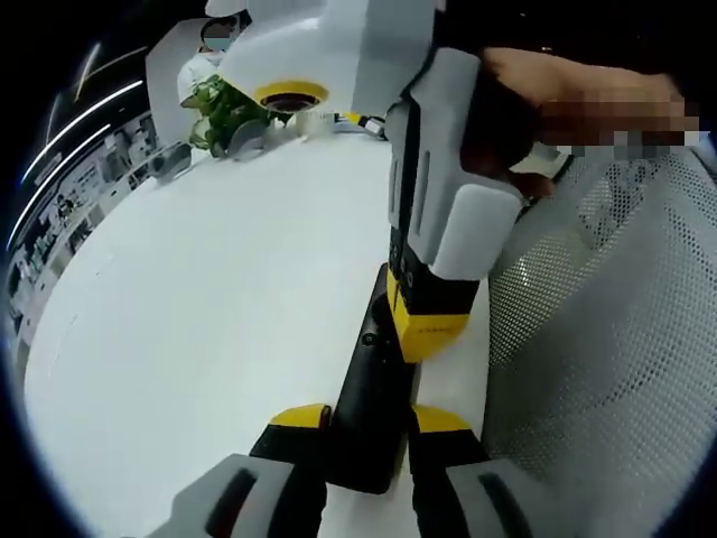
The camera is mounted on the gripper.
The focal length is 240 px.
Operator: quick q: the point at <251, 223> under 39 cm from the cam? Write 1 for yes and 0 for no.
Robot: 1
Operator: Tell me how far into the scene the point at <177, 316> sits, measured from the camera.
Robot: 16.2 cm.
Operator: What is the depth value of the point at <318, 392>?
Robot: 12.9 cm.
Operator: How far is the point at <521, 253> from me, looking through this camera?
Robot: 16.6 cm.
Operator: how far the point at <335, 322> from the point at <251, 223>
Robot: 17.3 cm.
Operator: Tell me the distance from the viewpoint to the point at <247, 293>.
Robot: 17.8 cm.
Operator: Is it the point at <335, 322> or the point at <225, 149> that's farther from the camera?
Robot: The point at <225, 149>.
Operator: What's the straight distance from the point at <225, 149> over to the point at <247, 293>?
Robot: 49.1 cm.
